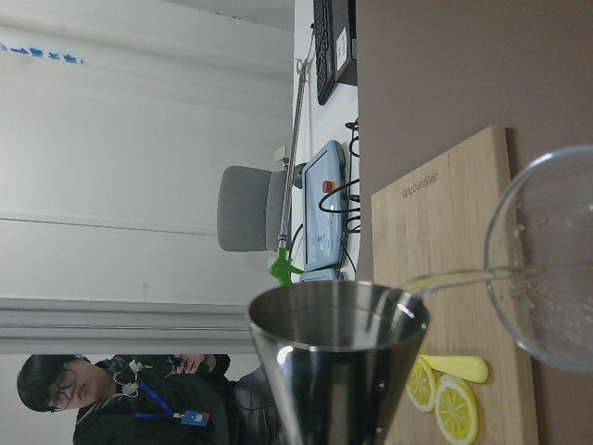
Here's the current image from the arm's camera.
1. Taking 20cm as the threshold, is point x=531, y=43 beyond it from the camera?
Yes
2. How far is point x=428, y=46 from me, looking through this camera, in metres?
0.542m
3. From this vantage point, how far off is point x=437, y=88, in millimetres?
515mm
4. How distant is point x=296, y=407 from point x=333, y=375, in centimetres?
2.3cm
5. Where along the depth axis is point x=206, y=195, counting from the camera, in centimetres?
258.2cm
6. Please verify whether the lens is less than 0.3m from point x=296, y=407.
Yes
